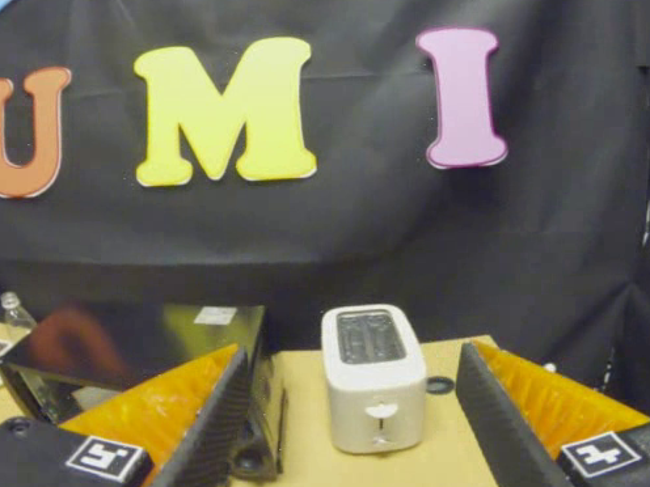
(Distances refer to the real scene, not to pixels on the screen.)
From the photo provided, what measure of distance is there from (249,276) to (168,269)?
168mm

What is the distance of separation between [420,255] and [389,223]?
0.319 feet

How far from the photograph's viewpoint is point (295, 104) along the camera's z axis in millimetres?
744

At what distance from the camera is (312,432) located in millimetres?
557

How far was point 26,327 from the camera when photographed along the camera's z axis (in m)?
0.555

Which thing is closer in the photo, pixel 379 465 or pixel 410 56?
pixel 379 465

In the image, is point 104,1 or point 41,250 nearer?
point 104,1

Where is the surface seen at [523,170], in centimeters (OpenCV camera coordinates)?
(39.8, -15.6, 76.8)

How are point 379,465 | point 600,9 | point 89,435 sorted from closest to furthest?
point 89,435 < point 379,465 < point 600,9

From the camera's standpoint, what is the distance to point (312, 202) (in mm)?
786

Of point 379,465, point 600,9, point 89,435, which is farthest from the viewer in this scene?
point 600,9

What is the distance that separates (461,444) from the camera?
501 millimetres

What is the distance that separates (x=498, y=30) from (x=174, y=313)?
0.821 metres

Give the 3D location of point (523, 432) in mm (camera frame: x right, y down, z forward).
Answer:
(51, 58, 92)

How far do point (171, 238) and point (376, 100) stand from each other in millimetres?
504

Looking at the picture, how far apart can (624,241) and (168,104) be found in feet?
3.439

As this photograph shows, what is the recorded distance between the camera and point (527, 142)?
753 millimetres

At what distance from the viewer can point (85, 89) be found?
28.10 inches

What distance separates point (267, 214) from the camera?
793 millimetres

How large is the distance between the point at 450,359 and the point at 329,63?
2.147ft

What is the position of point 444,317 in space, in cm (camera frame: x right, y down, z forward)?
(24.7, 18.0, 84.5)

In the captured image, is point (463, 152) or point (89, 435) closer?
point (89, 435)

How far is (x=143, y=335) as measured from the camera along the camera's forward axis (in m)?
0.511
